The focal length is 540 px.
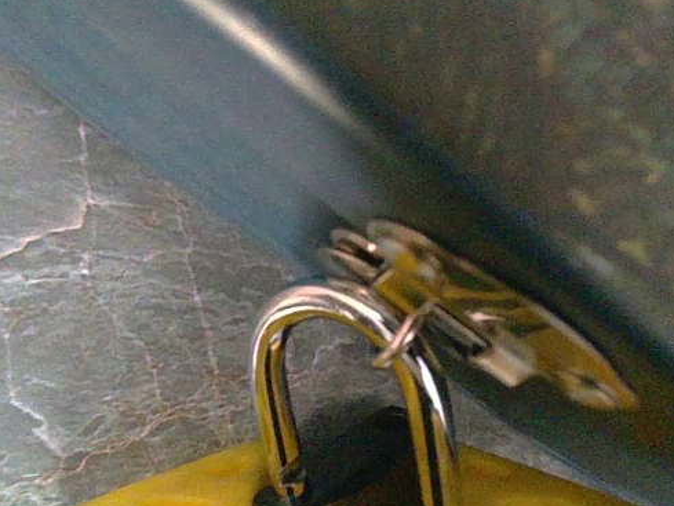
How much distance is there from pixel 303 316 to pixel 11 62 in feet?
0.23

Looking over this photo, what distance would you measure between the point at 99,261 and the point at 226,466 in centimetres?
4.0

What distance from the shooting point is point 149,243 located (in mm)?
94

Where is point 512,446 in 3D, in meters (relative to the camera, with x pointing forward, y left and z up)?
(0.104, -0.035, -0.038)

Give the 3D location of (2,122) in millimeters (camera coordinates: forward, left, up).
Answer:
(91, 56, 22)

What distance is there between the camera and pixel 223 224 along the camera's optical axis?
9.7 cm

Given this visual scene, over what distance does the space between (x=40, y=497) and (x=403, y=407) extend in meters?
0.06

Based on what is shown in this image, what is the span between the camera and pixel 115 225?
0.306 feet

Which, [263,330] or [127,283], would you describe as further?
[127,283]

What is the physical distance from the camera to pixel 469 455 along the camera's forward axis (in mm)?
82

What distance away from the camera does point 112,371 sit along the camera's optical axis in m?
0.09

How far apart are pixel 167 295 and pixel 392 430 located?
4.4 cm

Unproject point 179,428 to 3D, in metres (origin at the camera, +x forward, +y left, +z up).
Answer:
(0.092, 0.027, -0.030)

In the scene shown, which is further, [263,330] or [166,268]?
[166,268]

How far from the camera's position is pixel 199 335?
0.309 ft

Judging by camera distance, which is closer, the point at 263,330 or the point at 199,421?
the point at 263,330

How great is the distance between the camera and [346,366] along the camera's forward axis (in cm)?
9.9

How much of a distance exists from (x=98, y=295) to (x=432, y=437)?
6.1 centimetres

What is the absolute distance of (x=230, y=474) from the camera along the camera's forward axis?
7.9 centimetres

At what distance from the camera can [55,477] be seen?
87 millimetres

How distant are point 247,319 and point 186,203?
23 millimetres
